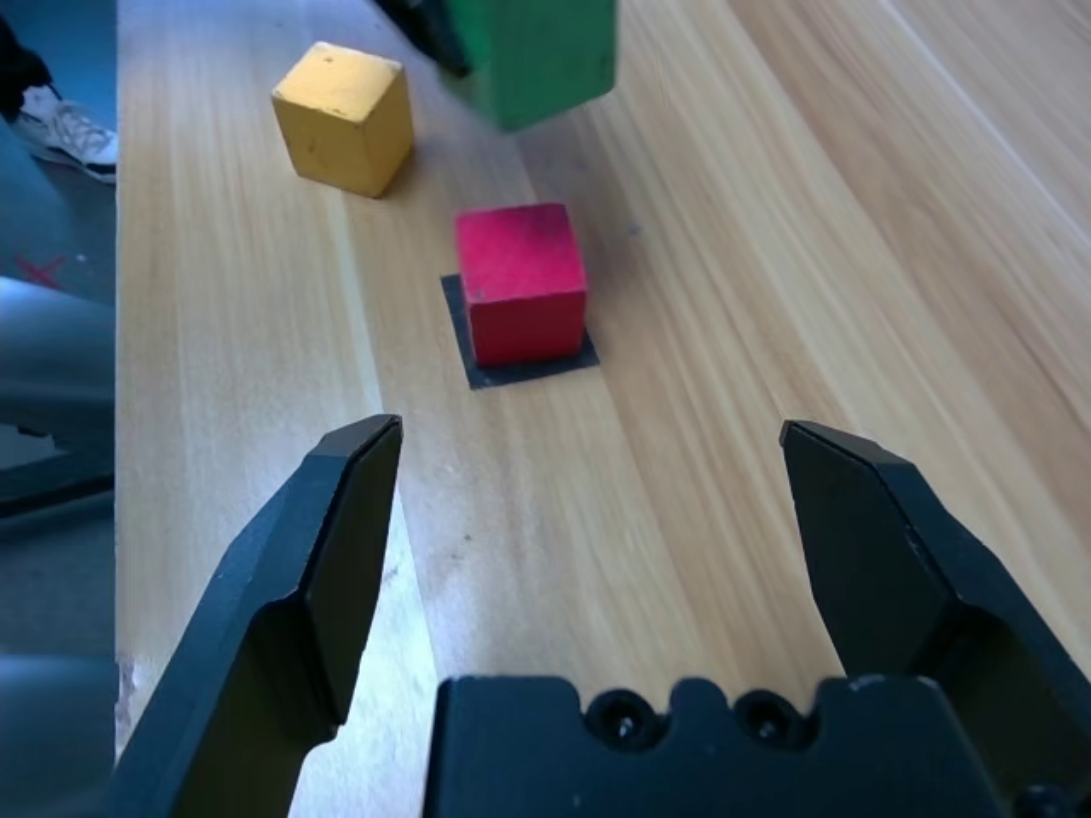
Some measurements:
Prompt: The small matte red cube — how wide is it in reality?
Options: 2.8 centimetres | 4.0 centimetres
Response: 4.0 centimetres

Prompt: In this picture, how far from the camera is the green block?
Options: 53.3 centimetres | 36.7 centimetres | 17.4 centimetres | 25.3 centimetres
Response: 17.4 centimetres

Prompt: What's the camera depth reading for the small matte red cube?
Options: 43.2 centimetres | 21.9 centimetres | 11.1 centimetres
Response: 21.9 centimetres

